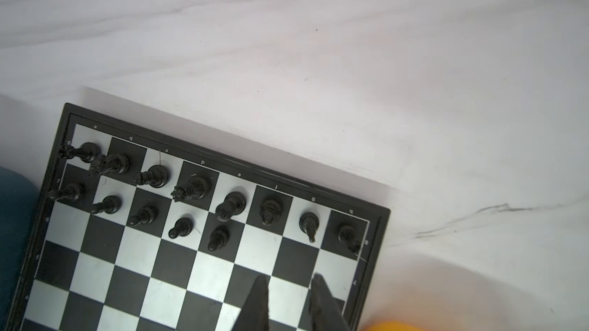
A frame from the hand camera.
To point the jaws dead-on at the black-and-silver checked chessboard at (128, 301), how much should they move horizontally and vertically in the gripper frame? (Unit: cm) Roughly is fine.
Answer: Move the gripper 15 cm left and 13 cm down.
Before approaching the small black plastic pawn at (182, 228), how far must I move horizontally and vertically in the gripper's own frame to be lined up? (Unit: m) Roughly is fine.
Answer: The sideways and vertical offset from the gripper's axis to the small black plastic pawn at (182, 228) is 0.09 m left and 0.06 m down.
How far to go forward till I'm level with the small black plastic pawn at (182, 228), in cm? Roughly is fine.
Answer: 10 cm.
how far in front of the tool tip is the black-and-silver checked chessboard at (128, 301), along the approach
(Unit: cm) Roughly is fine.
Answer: Something like 8 cm.
